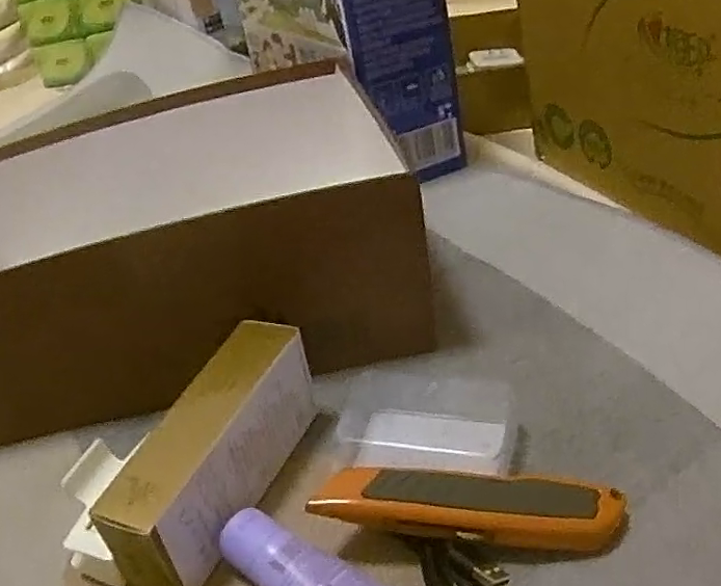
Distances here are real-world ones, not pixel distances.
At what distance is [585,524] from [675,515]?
0.055m

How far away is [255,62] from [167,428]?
19.86 inches

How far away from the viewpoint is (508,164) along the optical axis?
65.1 cm

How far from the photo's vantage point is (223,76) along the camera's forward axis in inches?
36.20

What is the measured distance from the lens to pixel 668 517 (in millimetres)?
340

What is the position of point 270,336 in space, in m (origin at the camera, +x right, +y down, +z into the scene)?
(-0.046, 0.022, 0.397)

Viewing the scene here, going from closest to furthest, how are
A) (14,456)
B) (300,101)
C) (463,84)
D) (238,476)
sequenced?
1. (238,476)
2. (14,456)
3. (300,101)
4. (463,84)

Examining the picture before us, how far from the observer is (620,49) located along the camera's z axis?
20.19 inches

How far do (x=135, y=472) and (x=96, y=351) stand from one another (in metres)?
0.116

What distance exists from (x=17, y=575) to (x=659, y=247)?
0.447 metres

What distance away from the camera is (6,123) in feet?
3.608

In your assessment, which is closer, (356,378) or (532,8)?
(356,378)

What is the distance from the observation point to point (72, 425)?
44.6 centimetres

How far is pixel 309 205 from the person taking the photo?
401 millimetres

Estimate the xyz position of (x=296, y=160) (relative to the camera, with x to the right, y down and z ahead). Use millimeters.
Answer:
(-50, -110, 639)

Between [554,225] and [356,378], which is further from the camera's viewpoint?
[554,225]

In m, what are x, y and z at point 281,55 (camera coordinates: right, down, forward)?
(-0.066, -0.223, 0.700)

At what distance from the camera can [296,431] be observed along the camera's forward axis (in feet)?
1.337

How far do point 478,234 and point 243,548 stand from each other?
321 millimetres

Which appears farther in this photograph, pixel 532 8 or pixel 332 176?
pixel 332 176

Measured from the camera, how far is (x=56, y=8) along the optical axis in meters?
1.126

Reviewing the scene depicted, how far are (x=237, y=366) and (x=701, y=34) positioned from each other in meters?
0.342

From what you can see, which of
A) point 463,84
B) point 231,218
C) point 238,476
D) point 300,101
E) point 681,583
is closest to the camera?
point 681,583
